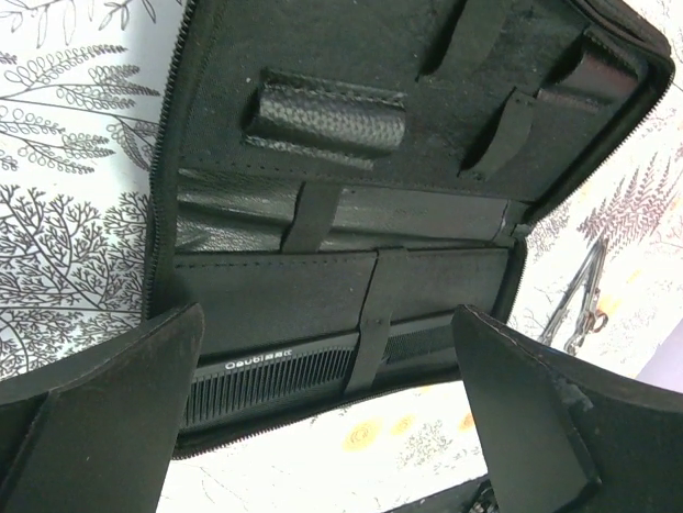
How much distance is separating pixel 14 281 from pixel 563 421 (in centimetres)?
15.0

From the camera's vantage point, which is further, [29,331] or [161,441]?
[29,331]

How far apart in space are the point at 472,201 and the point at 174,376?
0.15 m

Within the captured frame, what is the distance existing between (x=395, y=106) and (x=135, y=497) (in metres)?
0.13

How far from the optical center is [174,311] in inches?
5.20

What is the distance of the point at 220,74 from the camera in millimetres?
113

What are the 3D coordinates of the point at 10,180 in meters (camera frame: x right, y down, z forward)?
(-0.090, -0.021, 0.114)

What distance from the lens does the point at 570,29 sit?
0.15m

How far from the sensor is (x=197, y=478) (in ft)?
0.72

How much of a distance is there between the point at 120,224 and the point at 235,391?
8.6 centimetres

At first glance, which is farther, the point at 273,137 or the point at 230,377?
the point at 230,377

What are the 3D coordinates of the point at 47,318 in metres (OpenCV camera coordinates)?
(-0.096, 0.020, 0.137)

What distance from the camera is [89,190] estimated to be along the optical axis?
4.96 inches

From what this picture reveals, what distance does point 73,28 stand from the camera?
0.11 m

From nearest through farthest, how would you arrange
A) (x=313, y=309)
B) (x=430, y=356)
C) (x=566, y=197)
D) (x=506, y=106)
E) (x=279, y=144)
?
(x=279, y=144) < (x=506, y=106) < (x=313, y=309) < (x=566, y=197) < (x=430, y=356)

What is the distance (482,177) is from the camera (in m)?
0.20

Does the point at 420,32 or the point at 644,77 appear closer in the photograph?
the point at 420,32

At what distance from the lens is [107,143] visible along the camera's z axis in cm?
12.3

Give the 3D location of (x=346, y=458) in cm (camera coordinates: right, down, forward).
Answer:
(0.4, 14.2, 29.9)

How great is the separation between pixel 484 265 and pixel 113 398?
21.2cm

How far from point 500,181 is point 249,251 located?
12.5 centimetres

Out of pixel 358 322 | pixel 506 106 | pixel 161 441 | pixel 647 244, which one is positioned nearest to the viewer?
pixel 161 441

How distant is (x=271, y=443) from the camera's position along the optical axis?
24.1 cm
